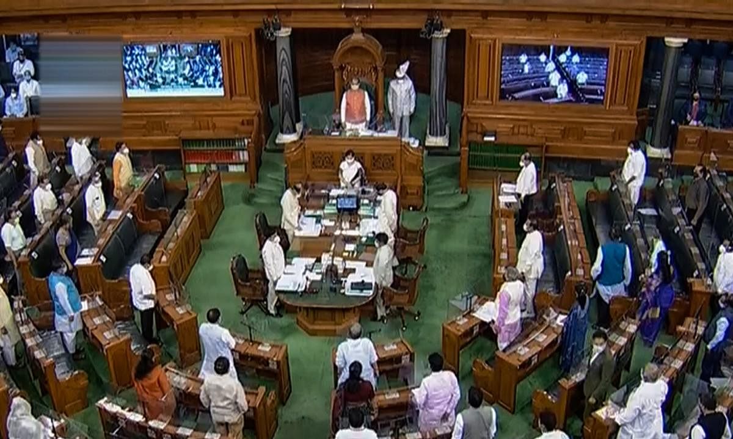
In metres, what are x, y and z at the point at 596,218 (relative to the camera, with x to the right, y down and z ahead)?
(3.76, -0.01, 14.34)

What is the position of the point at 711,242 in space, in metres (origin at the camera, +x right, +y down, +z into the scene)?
(5.29, 0.35, 13.48)

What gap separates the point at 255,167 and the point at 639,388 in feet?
29.7

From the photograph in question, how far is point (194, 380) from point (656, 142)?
9864 mm

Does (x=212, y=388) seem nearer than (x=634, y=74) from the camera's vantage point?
Yes

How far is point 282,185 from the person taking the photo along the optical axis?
16.2 meters

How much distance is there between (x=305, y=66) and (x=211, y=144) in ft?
11.0

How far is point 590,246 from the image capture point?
555 inches

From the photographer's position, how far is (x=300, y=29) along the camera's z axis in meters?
18.0

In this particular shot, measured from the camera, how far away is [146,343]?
461 inches

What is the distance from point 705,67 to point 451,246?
6.85 metres

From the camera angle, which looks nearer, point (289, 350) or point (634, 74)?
point (289, 350)

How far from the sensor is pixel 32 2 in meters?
15.7

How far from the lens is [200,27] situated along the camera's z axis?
52.3ft

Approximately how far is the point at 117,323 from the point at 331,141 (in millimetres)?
4873

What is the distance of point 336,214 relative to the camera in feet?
45.4

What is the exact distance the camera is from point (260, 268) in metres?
13.0

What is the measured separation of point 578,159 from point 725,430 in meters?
7.77

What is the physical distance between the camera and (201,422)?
10.4 meters

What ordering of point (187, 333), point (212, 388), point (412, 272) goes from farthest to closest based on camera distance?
point (412, 272) → point (187, 333) → point (212, 388)

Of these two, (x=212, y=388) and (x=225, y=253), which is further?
(x=225, y=253)

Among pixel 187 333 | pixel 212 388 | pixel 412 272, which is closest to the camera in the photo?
pixel 212 388

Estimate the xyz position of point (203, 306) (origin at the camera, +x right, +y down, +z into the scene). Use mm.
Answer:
(-2399, 1278, 12938)
